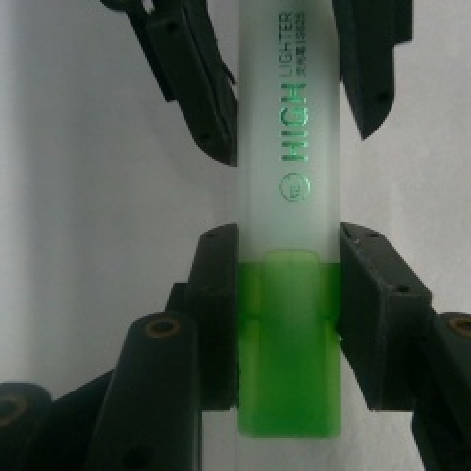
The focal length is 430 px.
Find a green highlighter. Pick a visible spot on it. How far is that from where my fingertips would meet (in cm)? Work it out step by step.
Where the fingertips would meet: at (284, 260), depth: about 11.2 cm
Green highlighter: at (289, 364), depth: about 8.3 cm
Ahead = object depth - fingertip depth = 8.3 - 11.2 = -2.9 cm
Right of the fingertips: about -0.1 cm
Down from the fingertips: about 1.8 cm
Total distance = sqrt(ahead^2 + right^2 + down^2) = sqrt((-2.9)^2 + (-0.1)^2 + 1.8^2) = 3.4 cm
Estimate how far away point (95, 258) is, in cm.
13.8
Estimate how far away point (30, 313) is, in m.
0.136
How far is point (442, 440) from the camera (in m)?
0.064
